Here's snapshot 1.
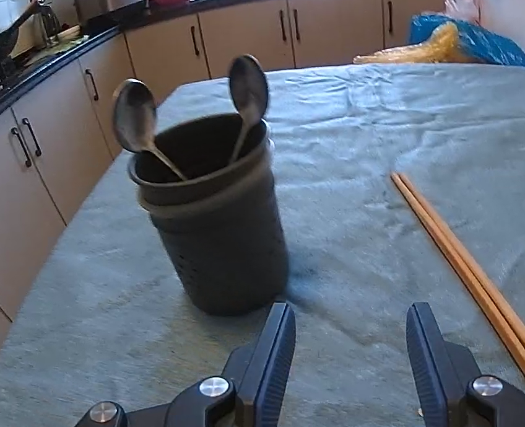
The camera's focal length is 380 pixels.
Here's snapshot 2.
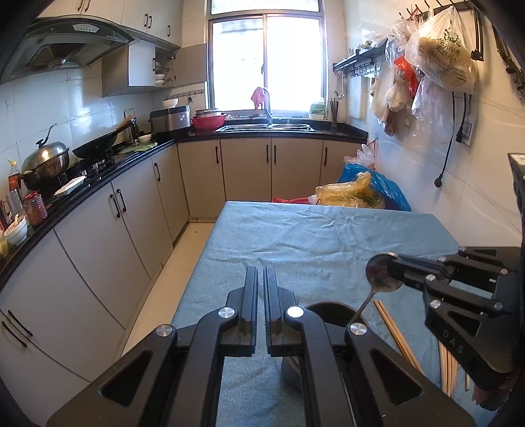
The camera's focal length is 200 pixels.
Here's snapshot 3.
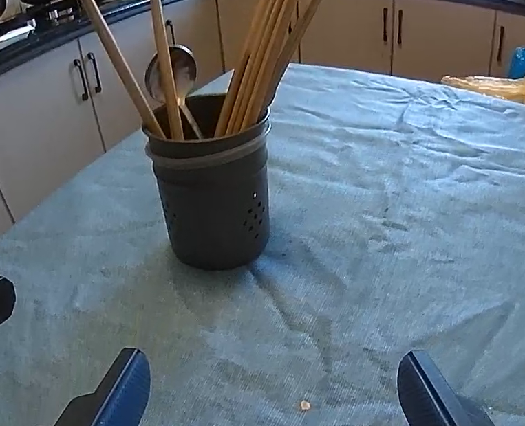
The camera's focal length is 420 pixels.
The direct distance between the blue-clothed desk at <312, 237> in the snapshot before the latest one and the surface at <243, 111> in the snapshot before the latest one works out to 1.793m.
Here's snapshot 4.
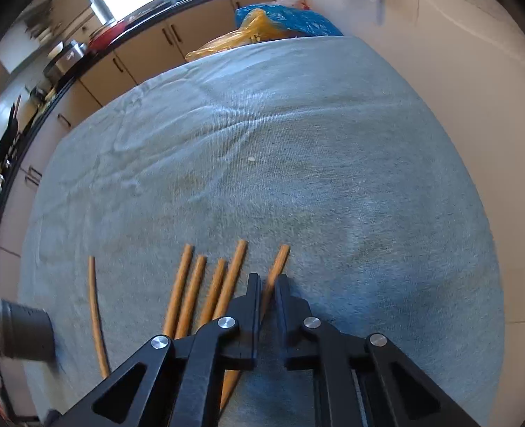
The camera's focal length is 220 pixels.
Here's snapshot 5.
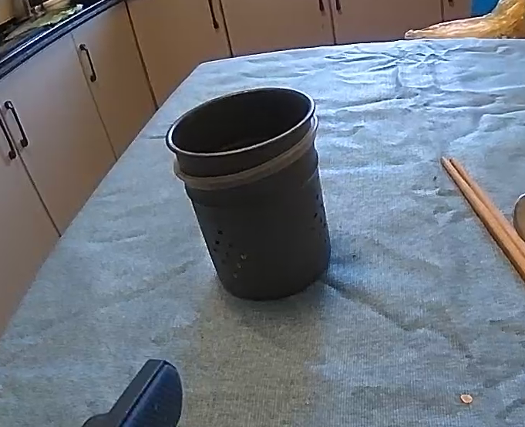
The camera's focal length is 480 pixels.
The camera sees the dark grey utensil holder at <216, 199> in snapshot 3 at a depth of 0.258m.
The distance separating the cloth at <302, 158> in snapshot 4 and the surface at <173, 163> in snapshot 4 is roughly 0.117m.
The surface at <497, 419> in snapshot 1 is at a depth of 0.057m.
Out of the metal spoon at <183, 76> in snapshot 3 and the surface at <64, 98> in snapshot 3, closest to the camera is the metal spoon at <183, 76> in snapshot 3.
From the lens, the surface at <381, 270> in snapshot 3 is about 0.282m away.
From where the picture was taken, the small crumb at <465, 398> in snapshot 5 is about 0.197m away.
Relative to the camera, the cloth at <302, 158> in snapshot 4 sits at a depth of 0.159m.
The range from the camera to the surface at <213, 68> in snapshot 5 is 0.654m.
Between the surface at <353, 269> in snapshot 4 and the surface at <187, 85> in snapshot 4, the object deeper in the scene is the surface at <187, 85> in snapshot 4.
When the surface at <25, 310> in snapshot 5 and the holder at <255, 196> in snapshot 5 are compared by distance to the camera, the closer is the holder at <255, 196> in snapshot 5.
